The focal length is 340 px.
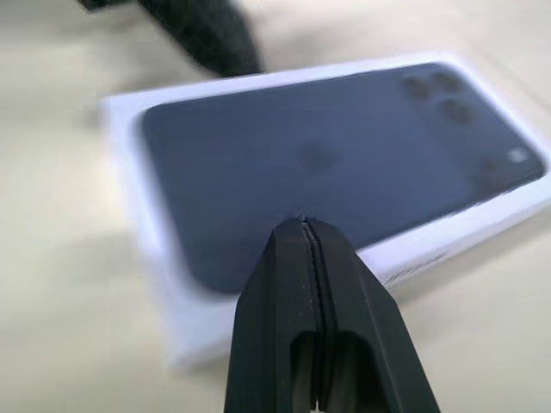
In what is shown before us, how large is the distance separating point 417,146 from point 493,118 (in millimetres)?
43

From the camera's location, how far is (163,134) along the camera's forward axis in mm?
107

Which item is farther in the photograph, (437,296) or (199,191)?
(437,296)

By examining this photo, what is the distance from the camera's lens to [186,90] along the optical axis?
118mm

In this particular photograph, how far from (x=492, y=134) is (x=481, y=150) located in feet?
0.036

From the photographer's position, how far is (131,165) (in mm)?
102

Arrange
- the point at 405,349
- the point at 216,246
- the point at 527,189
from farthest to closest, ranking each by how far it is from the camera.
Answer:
the point at 527,189 → the point at 216,246 → the point at 405,349

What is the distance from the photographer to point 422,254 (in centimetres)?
10.5

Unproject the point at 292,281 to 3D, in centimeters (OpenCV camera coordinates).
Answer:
(0.4, 1.5, 6.7)

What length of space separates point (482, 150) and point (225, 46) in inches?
4.44

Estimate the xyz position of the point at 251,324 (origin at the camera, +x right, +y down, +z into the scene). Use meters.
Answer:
(-0.003, 0.022, 0.062)

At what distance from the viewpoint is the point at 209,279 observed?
90 millimetres

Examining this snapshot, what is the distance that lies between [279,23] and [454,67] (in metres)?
0.111

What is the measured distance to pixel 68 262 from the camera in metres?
0.115

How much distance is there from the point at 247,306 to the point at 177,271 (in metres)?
0.032

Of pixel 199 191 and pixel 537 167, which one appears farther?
pixel 537 167

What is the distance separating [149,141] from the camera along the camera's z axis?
0.346ft

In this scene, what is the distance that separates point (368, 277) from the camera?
7.0cm

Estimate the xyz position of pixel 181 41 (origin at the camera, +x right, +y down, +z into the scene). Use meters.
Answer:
(-0.038, -0.070, 0.143)

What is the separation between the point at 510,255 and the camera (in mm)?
145

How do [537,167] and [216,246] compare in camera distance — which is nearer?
[216,246]

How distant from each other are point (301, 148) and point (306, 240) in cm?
4.5

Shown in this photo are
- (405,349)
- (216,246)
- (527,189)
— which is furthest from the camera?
(527,189)
